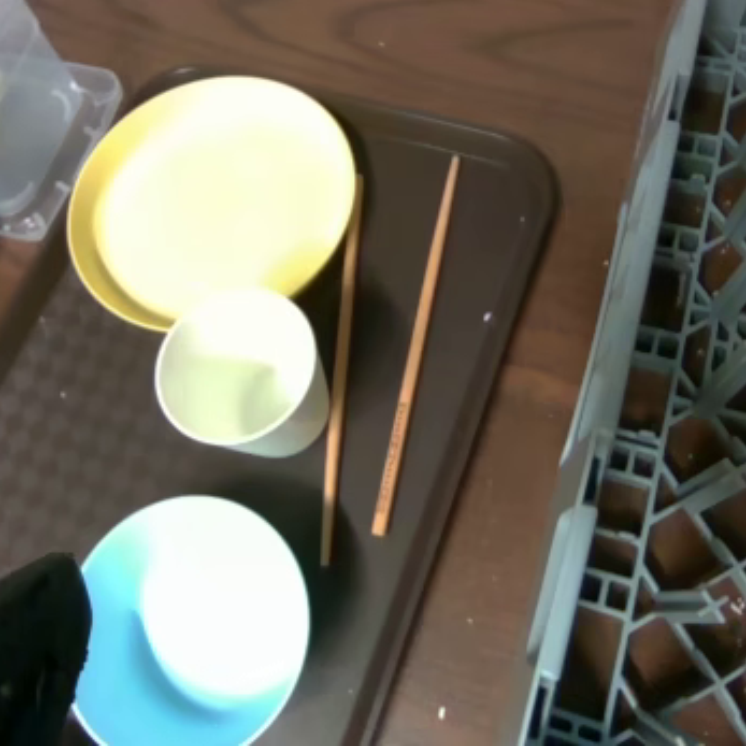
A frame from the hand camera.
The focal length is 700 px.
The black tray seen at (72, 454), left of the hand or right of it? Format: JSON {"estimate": "left"}
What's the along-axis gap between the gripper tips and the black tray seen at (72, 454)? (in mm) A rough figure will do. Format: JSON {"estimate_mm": 272}
